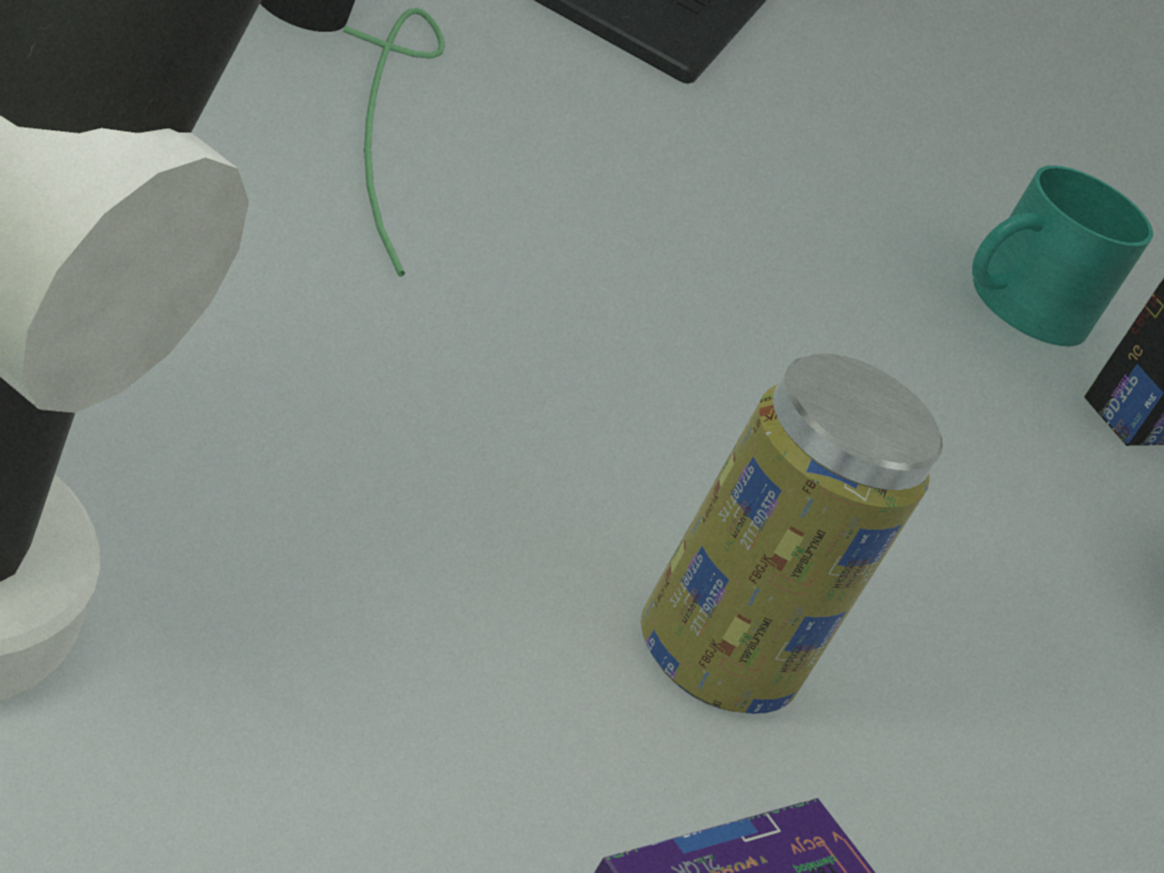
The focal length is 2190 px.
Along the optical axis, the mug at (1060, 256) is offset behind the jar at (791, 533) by 43 centimetres.
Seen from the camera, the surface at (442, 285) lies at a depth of 116 centimetres.
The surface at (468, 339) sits 113 centimetres from the camera.
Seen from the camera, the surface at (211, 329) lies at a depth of 105 centimetres.
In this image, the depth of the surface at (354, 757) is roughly 87 centimetres.
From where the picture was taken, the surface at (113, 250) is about 70 centimetres away.
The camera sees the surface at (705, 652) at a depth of 96 centimetres.
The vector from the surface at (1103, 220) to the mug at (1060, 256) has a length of 8 centimetres.
